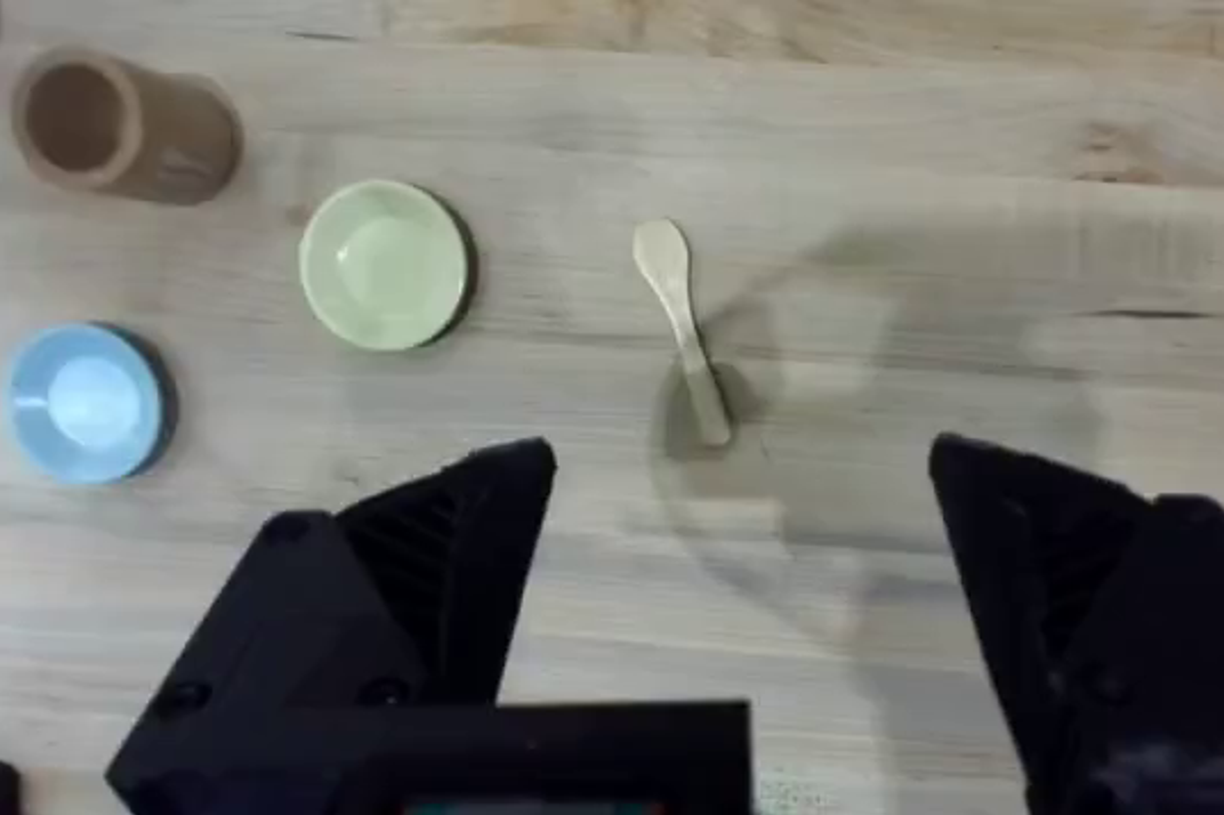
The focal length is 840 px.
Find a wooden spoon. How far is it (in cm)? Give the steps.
Location: (683, 332)
Edges: (653, 220), (709, 444)
Size in the image = sqrt((709 - 653)^2 + (444 - 220)^2) = 231 px
Actual size ≈ 10.9 cm
Depth = focal length * actual size / size in the image = 840 * 10.9 / 231 = 39.6 cm
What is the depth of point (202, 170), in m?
0.382
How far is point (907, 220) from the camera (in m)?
0.387
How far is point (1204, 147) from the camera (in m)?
0.377
